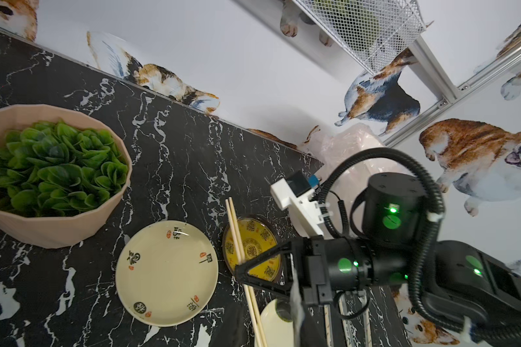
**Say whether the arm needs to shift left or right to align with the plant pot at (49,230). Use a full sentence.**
The lateral correction needed for the plant pot at (49,230) is to the left.

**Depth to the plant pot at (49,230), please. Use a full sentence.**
The picture puts the plant pot at (49,230) at a depth of 22.0 cm.

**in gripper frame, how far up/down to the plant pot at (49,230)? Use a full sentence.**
In the gripper's own frame, the vertical correction needed to align with the plant pot at (49,230) is 4.5 cm down.

